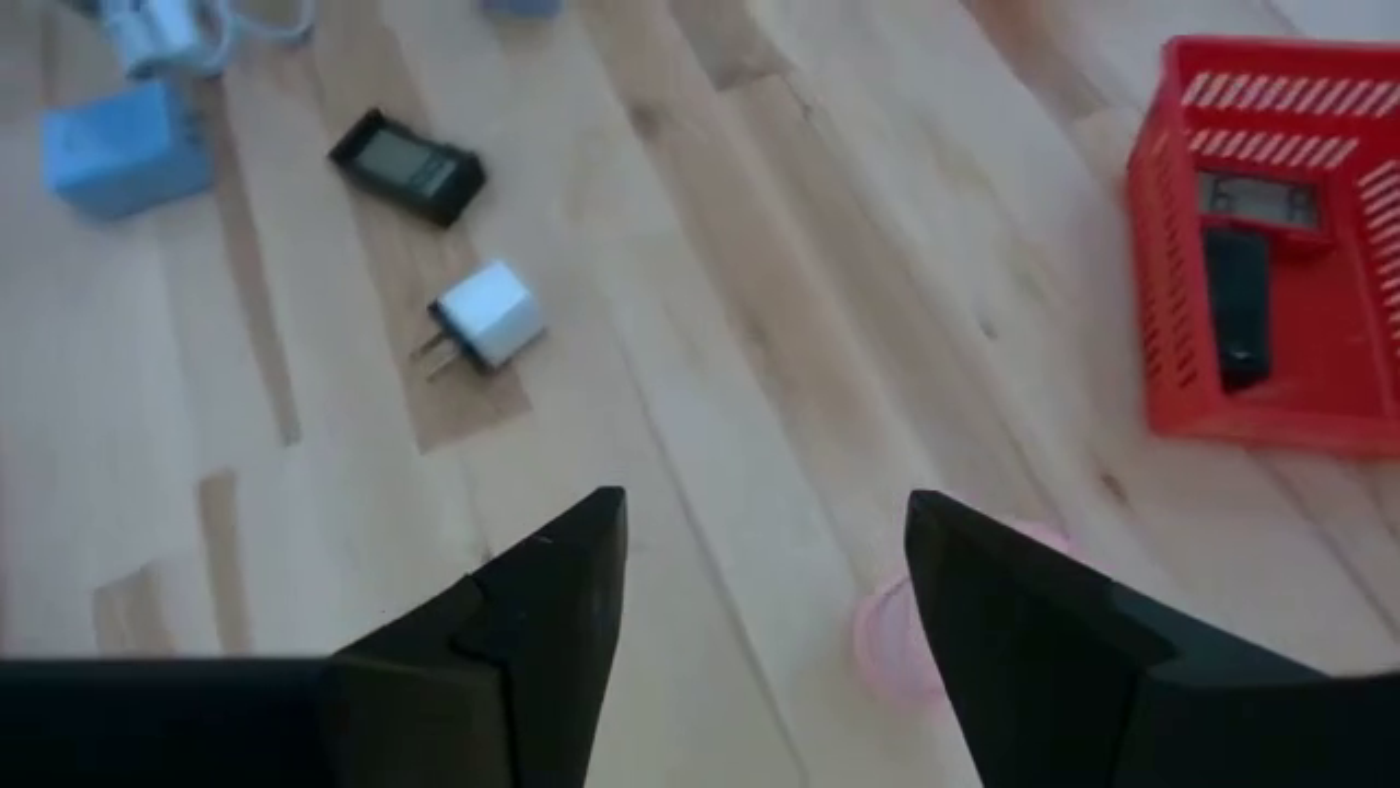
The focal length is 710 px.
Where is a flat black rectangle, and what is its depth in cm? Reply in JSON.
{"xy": [405, 167], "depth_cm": 31.5}
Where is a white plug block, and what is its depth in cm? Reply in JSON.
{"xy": [486, 318], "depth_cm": 26.7}
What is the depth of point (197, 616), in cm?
26.0
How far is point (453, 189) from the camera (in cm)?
31.1
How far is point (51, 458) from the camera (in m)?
0.286
